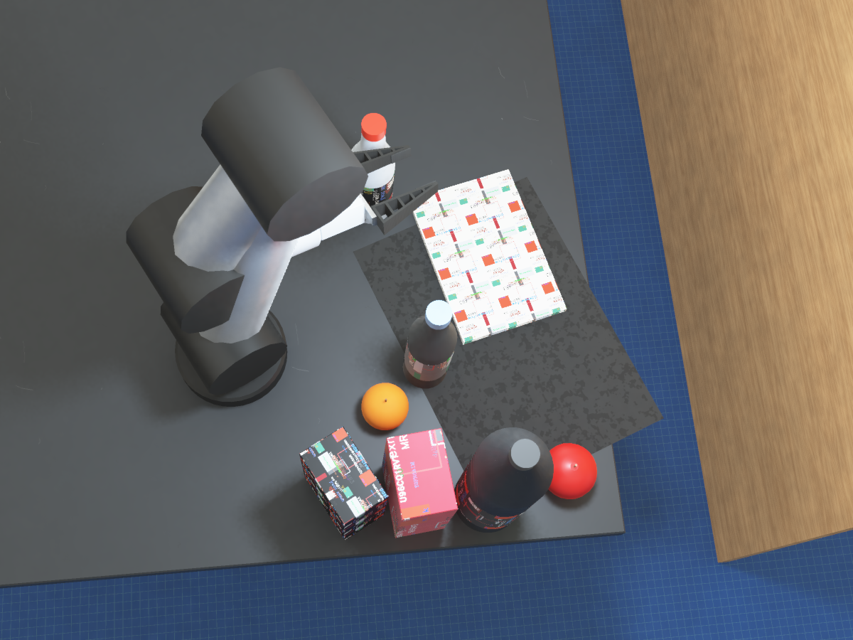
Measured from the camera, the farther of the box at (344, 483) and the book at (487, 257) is the book.
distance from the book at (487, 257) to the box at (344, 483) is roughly forty-two centimetres
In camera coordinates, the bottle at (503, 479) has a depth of one hundred eight centimetres.
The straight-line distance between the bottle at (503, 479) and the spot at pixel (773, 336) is eighty centimetres.
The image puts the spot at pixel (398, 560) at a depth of one hundred ninety-seven centimetres.
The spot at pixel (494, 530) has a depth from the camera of one hundred thirty-one centimetres.
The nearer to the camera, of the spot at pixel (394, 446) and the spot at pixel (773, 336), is the spot at pixel (394, 446).
